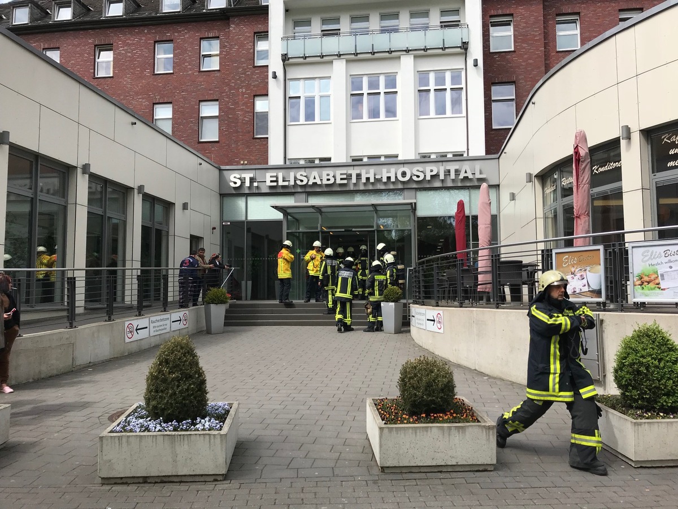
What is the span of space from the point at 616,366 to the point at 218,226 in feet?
59.6

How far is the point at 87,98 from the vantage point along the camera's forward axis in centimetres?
1256

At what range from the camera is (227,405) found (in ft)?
17.2

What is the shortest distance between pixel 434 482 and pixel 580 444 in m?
1.33

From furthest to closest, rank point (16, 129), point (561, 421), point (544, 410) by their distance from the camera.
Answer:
point (16, 129) > point (561, 421) > point (544, 410)

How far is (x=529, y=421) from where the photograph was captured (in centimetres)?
480

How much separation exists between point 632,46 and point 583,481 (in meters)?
8.73

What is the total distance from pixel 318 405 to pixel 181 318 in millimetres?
7568

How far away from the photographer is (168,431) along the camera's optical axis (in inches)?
173

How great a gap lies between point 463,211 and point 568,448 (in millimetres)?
8812

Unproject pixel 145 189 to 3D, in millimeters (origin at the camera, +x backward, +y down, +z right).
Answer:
(-15305, -1912, -5720)

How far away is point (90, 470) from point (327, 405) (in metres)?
2.92

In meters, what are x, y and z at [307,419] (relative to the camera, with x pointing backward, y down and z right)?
(-6.08, 1.93, -0.37)

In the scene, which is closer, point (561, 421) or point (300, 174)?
point (561, 421)

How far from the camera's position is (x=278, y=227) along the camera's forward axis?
2116cm

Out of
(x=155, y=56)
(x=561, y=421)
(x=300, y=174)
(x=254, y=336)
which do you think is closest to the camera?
(x=561, y=421)

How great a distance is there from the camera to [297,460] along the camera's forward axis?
15.8 feet

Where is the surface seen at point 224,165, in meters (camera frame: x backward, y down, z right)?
(-24.17, -4.15, -5.34)

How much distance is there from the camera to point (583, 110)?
36.3 ft

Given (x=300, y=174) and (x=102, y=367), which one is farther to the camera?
(x=300, y=174)

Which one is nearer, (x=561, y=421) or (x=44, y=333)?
(x=561, y=421)

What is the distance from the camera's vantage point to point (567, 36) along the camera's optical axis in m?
23.4

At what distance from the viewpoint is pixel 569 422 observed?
5934 mm
